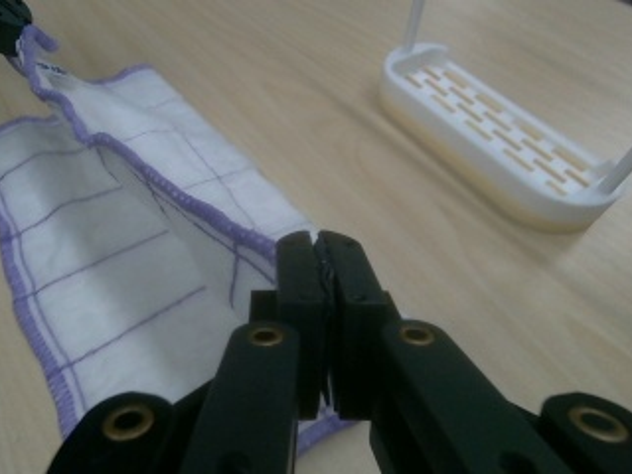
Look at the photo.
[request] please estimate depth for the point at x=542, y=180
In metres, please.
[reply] It's 0.261 m away.
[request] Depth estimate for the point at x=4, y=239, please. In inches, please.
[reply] 8.3 in, roughly.
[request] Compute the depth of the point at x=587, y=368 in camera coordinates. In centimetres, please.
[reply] 20.7 cm or so.
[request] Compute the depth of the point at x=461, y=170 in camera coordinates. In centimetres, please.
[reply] Roughly 27.1 cm from the viewpoint.
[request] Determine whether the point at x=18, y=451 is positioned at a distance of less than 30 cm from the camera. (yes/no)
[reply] yes
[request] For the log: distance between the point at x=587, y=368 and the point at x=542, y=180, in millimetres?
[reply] About 107 mm apart.
